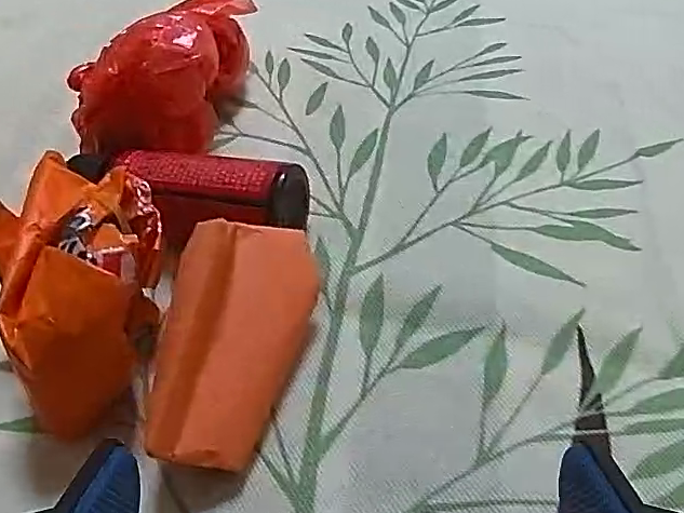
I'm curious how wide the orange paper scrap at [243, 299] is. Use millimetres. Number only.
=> 29
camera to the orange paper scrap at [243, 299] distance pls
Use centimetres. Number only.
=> 13.7
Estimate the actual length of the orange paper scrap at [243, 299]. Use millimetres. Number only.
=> 52
